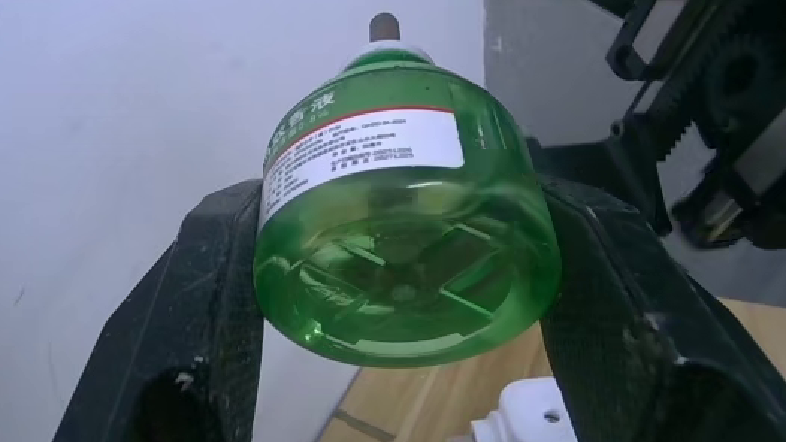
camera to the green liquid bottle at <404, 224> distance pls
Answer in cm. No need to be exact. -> Around 7 centimetres
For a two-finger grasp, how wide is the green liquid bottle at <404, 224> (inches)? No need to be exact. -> Around 2 inches
